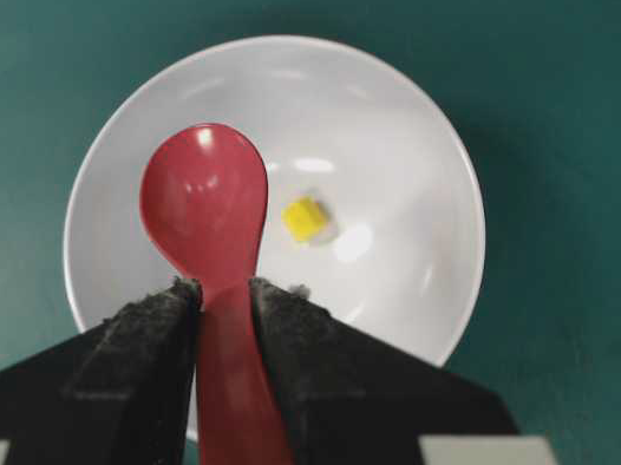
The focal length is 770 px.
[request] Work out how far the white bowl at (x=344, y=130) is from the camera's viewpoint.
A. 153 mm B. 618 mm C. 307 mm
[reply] C. 307 mm
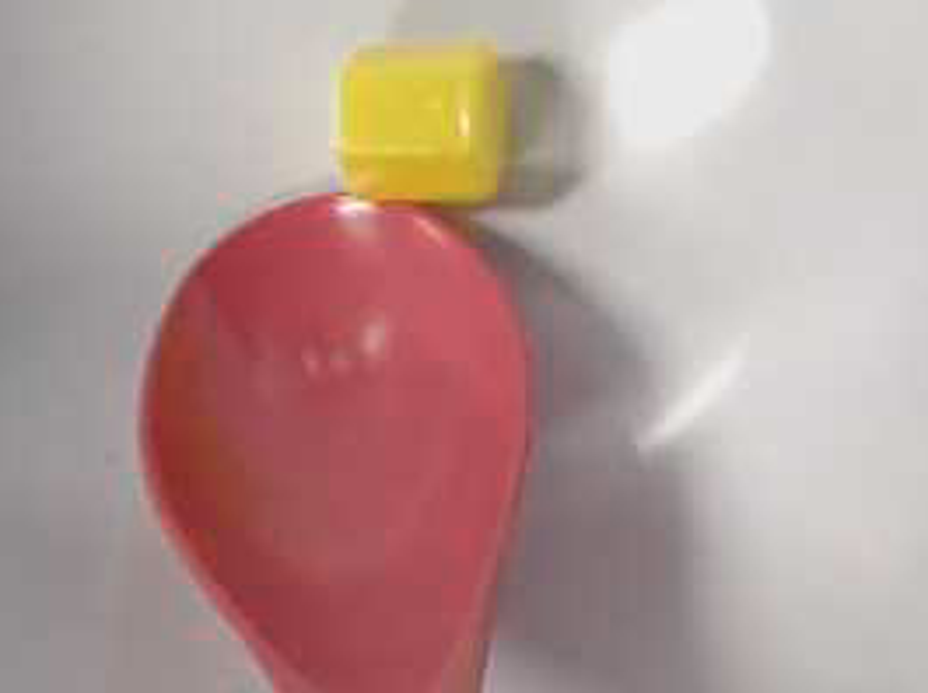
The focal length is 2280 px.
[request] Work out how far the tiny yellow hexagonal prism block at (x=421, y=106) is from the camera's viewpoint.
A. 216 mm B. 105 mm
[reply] A. 216 mm
